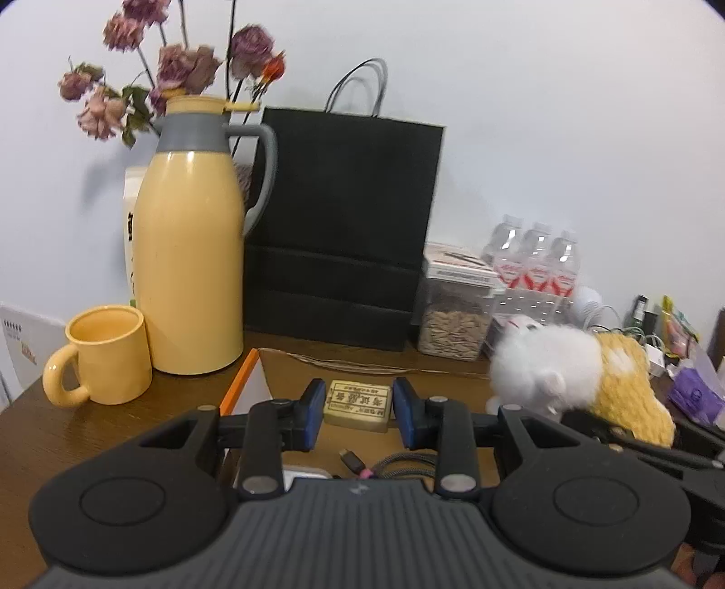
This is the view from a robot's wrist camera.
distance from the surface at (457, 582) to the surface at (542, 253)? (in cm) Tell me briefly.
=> approx 60.8 cm
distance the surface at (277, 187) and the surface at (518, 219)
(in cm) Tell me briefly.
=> Just about 38.5 cm.
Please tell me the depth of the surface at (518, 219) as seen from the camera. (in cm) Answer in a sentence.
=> It's roughly 51.0 cm from the lens.
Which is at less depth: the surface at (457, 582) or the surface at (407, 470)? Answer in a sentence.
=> The surface at (457, 582) is nearer.
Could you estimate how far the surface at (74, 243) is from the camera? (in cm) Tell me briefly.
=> Roughly 55.2 cm.
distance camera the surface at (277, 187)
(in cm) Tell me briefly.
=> Roughly 43.4 cm from the viewpoint.
